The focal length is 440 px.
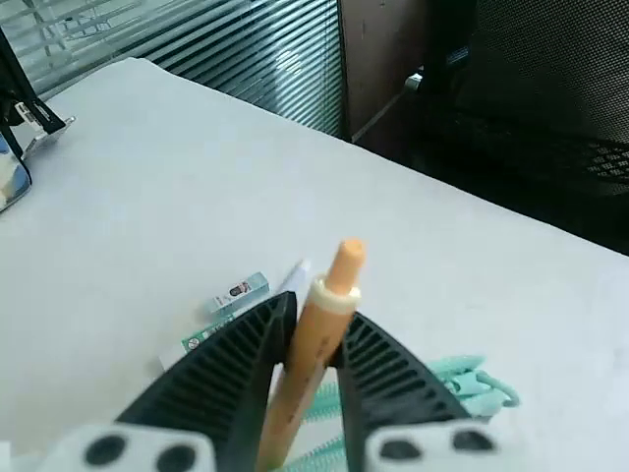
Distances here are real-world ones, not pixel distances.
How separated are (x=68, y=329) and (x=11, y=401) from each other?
7.0 centimetres

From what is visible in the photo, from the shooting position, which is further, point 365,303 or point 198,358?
point 365,303

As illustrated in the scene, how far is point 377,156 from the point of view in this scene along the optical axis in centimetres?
56.6

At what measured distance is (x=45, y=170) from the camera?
1.763 feet

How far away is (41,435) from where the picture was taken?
34.1cm

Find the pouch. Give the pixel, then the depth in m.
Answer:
(479, 384), 0.365 m

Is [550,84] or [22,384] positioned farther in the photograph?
[550,84]

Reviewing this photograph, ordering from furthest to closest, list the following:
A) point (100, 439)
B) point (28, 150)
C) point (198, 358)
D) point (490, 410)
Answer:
point (28, 150)
point (490, 410)
point (198, 358)
point (100, 439)

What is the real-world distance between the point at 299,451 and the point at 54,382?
0.695 feet

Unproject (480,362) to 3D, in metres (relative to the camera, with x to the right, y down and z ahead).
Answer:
(0.135, 0.109, 0.385)

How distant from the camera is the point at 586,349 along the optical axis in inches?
15.60

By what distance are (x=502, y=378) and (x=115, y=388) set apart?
323 millimetres

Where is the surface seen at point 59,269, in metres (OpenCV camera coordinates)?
(-0.264, 0.033, 0.442)

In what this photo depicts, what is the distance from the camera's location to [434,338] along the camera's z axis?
1.314 ft

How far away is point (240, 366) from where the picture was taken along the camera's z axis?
9.9cm

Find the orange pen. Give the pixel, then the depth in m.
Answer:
(330,294), 0.111 m

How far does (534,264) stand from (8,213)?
569mm

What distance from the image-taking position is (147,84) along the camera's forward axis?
66.7 cm

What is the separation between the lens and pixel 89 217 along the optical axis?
48.8cm
